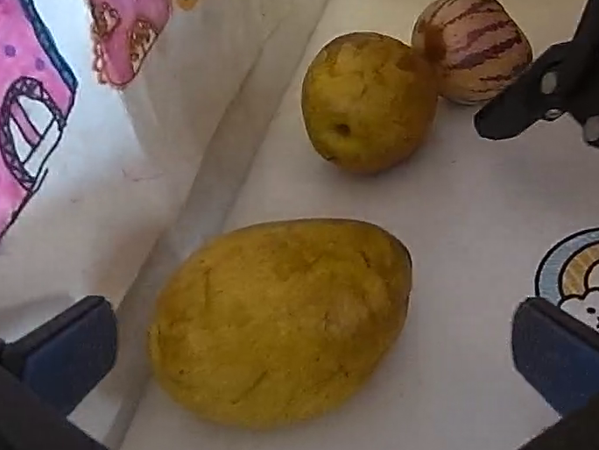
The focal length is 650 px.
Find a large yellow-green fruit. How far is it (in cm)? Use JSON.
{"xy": [271, 327], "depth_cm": 14.2}
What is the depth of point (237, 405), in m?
0.141
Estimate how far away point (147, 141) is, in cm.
18.9
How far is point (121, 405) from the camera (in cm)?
17.4
